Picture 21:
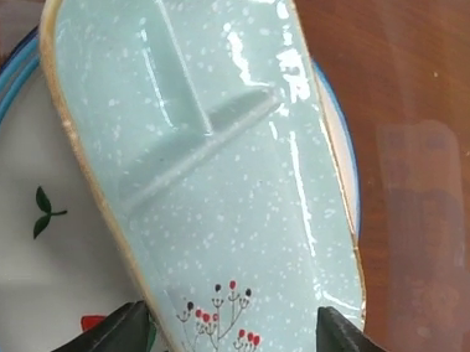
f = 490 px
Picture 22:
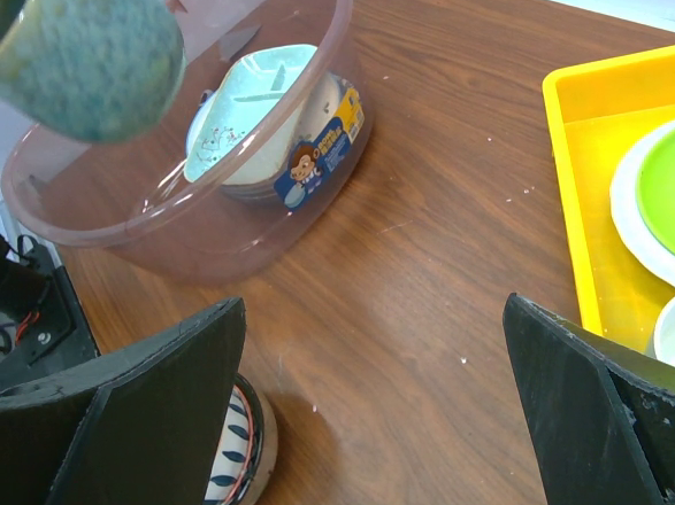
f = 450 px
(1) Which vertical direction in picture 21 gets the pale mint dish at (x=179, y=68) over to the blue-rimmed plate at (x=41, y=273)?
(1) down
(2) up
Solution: (1) down
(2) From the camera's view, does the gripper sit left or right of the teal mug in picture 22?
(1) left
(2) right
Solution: (2) right
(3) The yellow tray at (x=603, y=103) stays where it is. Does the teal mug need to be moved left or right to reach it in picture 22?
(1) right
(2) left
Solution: (1) right
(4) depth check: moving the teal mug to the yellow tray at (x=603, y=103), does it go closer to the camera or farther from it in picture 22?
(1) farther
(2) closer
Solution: (1) farther
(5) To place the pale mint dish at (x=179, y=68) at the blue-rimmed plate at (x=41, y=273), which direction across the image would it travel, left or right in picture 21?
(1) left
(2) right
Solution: (1) left
